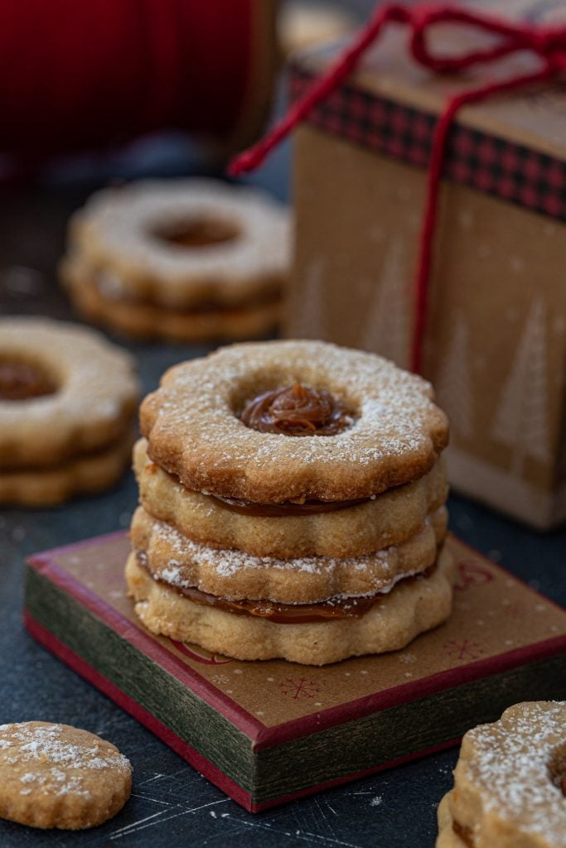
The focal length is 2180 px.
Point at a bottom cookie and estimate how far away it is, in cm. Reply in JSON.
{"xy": [296, 638], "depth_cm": 41.0}
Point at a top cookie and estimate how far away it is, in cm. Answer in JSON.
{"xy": [293, 425], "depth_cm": 41.8}
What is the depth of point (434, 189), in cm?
49.0
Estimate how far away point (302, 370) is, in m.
0.44
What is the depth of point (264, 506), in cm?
40.1
